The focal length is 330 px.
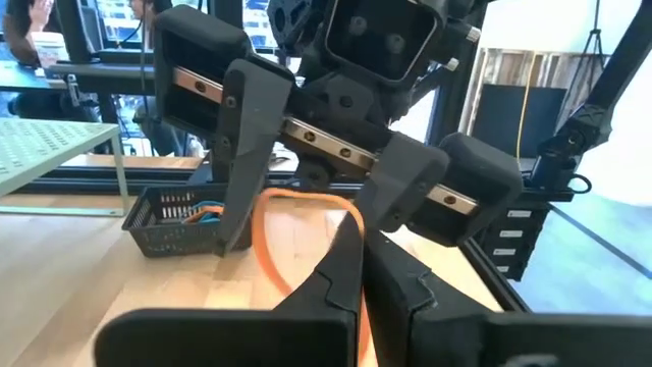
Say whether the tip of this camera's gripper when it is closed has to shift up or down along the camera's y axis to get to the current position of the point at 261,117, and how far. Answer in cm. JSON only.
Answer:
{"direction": "up", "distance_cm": 5.1}

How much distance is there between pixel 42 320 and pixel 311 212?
13.57 inches

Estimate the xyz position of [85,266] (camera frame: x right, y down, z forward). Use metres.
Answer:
(-0.290, 0.095, 0.388)

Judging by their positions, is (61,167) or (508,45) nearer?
(61,167)

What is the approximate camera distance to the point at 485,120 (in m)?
3.13

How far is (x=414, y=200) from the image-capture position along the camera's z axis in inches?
5.98

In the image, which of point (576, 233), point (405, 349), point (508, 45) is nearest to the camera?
point (405, 349)

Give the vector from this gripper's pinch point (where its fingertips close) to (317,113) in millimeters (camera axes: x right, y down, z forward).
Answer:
(-16, -56, 59)

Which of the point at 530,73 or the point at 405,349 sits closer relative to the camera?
the point at 405,349

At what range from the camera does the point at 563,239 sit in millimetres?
2138

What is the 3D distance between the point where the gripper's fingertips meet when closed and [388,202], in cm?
4.5

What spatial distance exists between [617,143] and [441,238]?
332.4cm

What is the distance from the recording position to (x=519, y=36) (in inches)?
118.48

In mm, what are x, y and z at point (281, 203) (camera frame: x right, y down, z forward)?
(-80, 28, 561)

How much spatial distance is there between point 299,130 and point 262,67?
0.04 metres

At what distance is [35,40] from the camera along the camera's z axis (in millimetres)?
1480

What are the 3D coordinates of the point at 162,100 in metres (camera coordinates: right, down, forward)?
(-0.087, -0.045, 0.171)

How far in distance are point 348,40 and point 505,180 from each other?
0.10m

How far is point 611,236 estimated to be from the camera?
7.178 feet

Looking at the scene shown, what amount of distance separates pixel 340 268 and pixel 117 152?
484 millimetres

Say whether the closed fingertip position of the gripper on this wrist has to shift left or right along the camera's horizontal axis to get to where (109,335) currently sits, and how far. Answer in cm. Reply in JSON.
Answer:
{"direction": "left", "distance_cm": 3.4}

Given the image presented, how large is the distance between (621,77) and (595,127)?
3.22 inches

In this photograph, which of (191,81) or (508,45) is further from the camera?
(508,45)

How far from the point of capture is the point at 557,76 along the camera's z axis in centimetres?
318.0

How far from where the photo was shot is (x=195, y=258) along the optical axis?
0.42 metres

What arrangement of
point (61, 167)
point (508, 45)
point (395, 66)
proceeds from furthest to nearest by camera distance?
point (508, 45)
point (61, 167)
point (395, 66)

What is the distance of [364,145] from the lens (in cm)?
17.5
